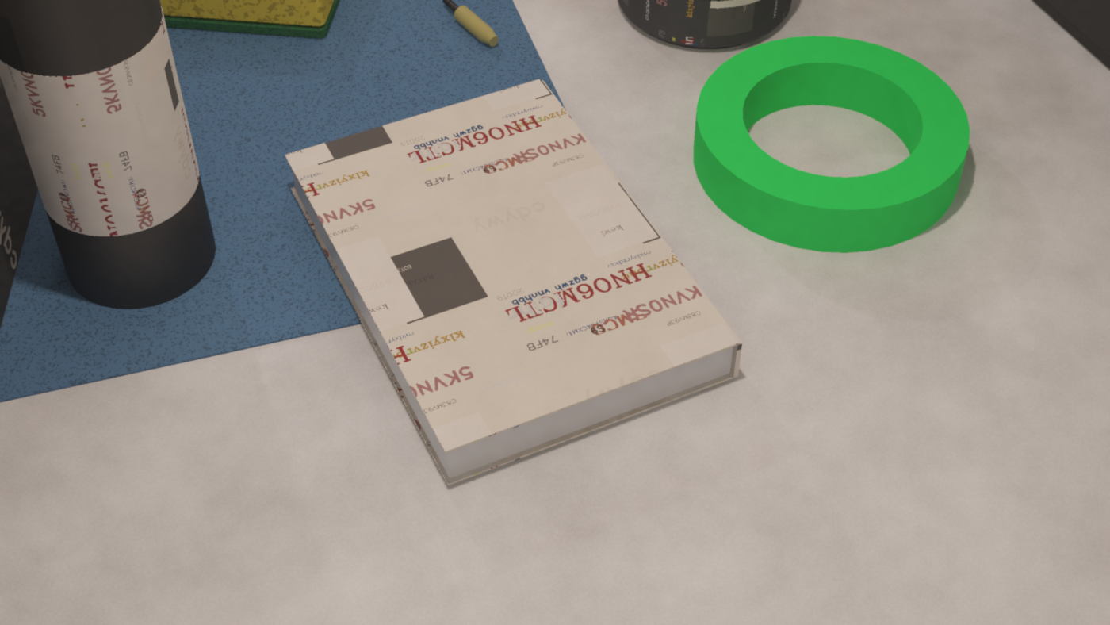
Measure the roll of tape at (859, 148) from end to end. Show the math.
Actual span ≈ 11.1 cm
Edges: (695, 125), (963, 163)
Span in pixels = √((963 − 695)² + (163 − 125)²) = 271 px
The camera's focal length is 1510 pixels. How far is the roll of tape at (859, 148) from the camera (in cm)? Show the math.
Depth = focal length × actual span / span in pixels = 1510 × 11.1 / 271 = 61.8 cm
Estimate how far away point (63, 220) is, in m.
0.568
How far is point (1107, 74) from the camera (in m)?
0.700
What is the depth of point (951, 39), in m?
0.719
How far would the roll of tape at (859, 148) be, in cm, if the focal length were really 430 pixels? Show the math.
Depth = focal length × actual span / span in pixels = 430 × 11.1 / 271 = 17.6 cm
